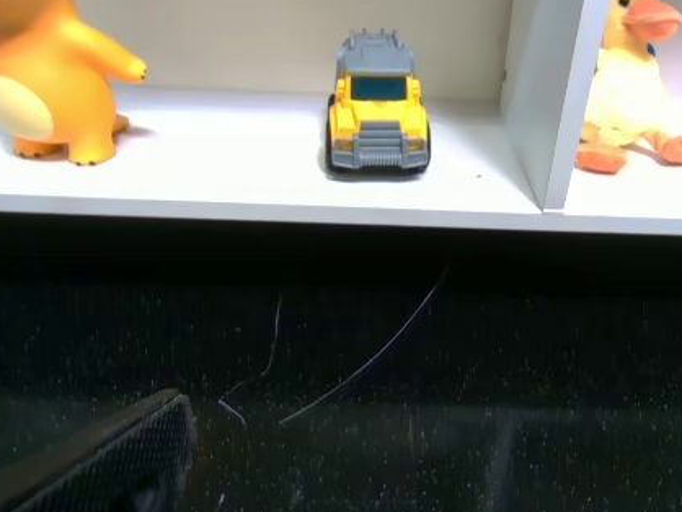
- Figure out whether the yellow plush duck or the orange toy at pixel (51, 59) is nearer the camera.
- the orange toy
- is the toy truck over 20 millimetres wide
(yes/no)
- yes
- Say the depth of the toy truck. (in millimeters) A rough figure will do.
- 298 millimetres
